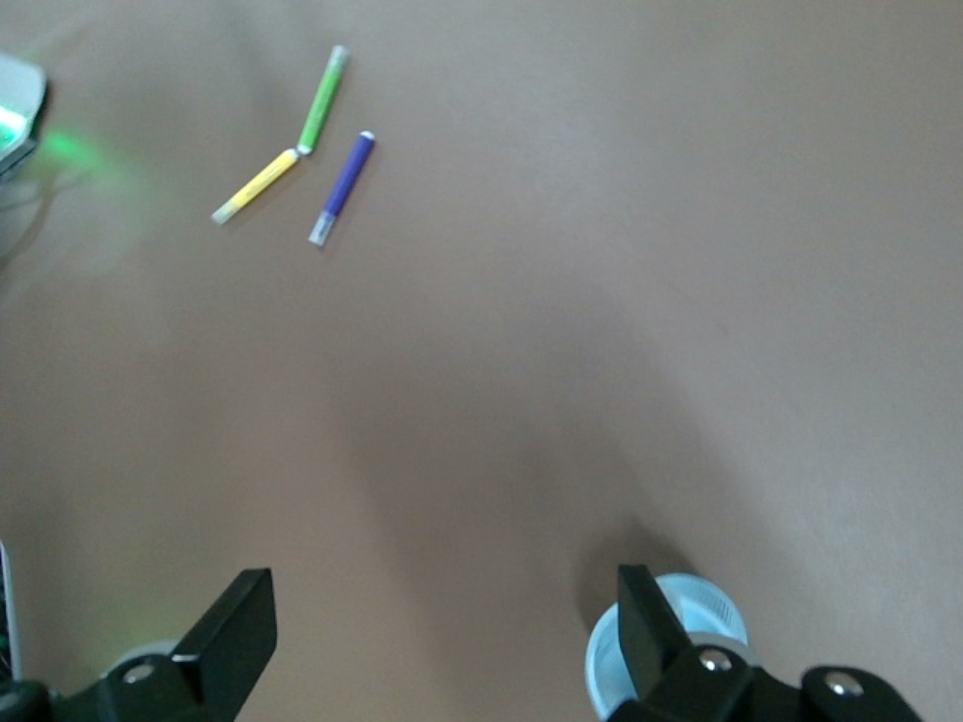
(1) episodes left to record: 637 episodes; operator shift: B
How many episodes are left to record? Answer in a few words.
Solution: 637 episodes
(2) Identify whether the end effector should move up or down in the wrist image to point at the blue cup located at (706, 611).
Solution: down
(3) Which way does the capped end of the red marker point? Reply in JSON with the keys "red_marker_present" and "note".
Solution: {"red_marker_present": false, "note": "There is no red marker; the three markers are green, yellow and blue-purple."}
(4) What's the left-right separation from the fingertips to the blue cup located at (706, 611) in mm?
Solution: 151 right
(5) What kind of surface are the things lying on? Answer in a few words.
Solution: A plain, smooth grey-brown surface
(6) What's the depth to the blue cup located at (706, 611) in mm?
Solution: 362
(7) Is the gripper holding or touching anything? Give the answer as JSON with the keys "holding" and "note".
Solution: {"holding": "unclear", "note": "One jaw overlaps a light blue cup-like object in the view, but it isn't clear whether they touch; nothing is held between the two jaws."}
